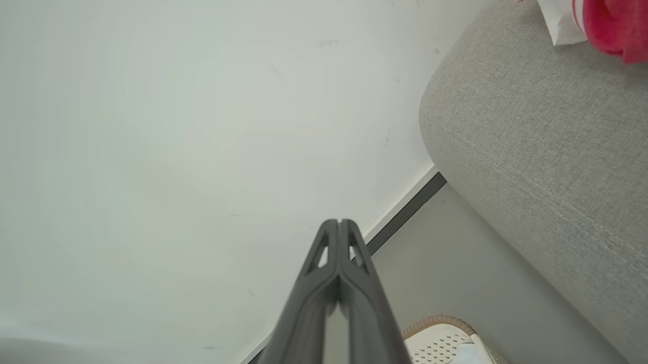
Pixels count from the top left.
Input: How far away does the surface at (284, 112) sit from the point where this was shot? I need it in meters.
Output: About 0.634 m
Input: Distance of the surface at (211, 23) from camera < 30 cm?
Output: No
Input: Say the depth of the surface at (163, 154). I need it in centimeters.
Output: About 64.3 cm
